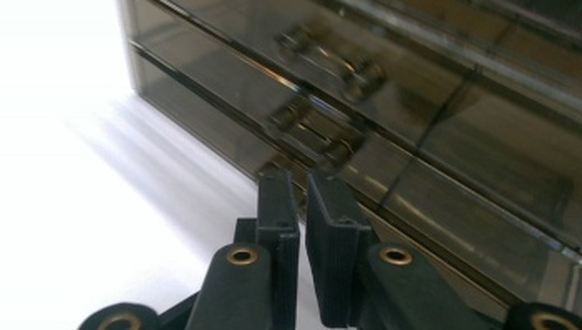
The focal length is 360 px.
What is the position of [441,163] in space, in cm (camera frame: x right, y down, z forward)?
(4.6, 0.0, 11.5)

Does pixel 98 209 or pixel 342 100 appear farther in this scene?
pixel 98 209

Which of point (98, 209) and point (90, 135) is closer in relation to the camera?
point (98, 209)

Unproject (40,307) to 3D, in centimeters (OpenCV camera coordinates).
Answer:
(-9.6, 5.5, 13.0)

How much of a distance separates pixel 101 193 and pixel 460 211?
152 millimetres

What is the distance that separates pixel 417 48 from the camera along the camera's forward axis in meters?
0.10

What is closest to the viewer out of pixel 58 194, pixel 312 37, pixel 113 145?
pixel 312 37

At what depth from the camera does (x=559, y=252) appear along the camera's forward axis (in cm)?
10.7

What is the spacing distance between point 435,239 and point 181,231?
0.11 meters

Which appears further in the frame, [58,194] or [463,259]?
[58,194]

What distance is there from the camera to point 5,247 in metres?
0.14

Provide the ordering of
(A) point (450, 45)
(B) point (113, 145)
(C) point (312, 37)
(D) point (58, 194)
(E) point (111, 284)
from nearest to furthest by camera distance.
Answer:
(A) point (450, 45) → (C) point (312, 37) → (E) point (111, 284) → (D) point (58, 194) → (B) point (113, 145)

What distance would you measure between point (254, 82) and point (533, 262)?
0.374 feet

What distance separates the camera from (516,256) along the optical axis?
117mm

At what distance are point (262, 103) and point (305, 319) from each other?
0.09 meters

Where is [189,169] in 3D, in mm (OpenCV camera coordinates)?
(-52, 3, 183)

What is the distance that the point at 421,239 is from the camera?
13.7cm

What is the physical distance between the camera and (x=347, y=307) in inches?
2.80

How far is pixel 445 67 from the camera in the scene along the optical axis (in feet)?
0.32

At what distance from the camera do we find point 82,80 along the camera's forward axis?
0.21m

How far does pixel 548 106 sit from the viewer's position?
9.0 centimetres

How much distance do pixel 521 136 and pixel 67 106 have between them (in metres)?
0.21

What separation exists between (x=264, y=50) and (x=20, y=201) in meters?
0.13
